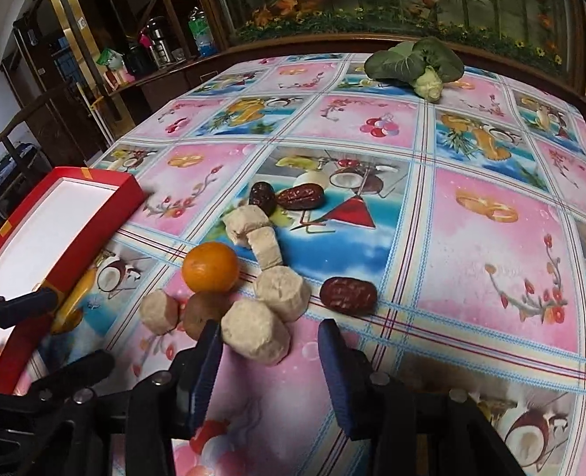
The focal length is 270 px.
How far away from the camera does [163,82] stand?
4.133 feet

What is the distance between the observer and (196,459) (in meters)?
0.09

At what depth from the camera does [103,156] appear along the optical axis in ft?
1.12

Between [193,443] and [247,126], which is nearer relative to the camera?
[193,443]

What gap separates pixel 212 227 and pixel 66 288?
142 millimetres

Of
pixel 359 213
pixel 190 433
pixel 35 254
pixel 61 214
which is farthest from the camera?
pixel 61 214

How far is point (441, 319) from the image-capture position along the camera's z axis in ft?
0.39

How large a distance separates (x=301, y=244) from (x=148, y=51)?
1.85m

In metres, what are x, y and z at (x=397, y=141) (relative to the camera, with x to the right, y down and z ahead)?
(0.097, -0.089, 0.228)

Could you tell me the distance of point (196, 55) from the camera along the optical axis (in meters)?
1.23

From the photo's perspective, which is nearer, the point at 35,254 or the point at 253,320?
the point at 253,320

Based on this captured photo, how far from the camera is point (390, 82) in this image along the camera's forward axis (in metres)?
0.35

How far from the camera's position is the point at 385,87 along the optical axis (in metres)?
0.34

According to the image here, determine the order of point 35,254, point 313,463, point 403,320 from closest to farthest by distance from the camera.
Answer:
point 313,463, point 403,320, point 35,254

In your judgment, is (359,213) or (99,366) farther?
(359,213)

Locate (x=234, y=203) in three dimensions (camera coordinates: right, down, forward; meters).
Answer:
(-0.045, -0.027, 0.205)

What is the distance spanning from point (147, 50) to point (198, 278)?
185.2cm

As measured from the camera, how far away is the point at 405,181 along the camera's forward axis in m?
0.19

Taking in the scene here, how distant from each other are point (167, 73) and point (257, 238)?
5.097 feet

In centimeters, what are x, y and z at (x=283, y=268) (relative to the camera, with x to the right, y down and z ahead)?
(-0.5, 1.6, 13.9)

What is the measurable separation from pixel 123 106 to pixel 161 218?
211.3cm

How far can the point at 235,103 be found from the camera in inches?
14.65

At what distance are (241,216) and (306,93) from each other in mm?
277
